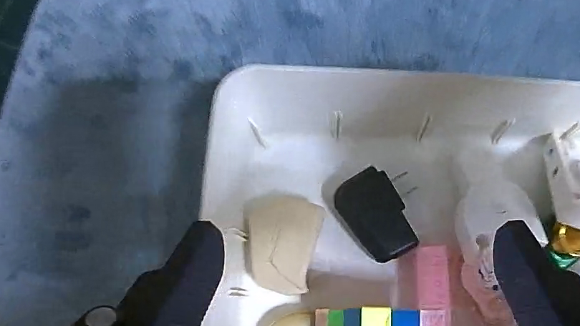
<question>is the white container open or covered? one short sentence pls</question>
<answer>It's open at the top.</answer>
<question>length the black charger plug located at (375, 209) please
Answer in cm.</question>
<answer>Taking its longest dimension, the black charger plug located at (375, 209) measures about 5.8cm.</answer>
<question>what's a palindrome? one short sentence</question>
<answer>A palindrome is a word or phrase that reads the same forwards and backwards, like "level".</answer>
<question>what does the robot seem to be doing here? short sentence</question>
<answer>It looks like the gripper is positioned over a container of small items, probably to pick one out.</answer>
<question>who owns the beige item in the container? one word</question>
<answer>Unknown</answer>
